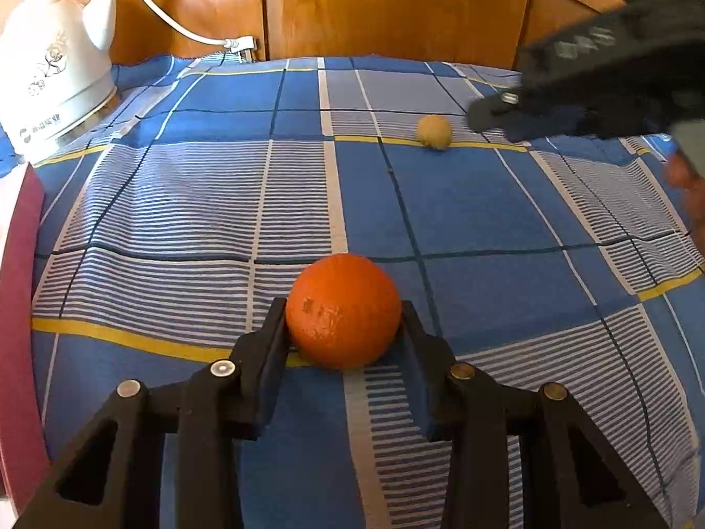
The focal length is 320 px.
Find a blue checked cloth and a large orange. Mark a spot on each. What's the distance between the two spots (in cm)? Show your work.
Blue checked cloth: pixel (552, 258), depth ≈ 15.2 cm
Large orange: pixel (342, 305), depth ≈ 9.4 cm
Difference across the image ≈ 12.0 cm
Depth difference = 15.2 − 9.4 = 5.8 cm
Straight-line distance = √(difference across the image² + depth difference²) = √(12.0² + 5.8²) = 13.3 cm
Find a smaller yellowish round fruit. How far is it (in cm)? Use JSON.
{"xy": [434, 134], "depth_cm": 21.5}
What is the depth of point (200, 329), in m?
0.113
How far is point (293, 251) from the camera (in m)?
0.147
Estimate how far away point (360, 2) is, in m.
0.347
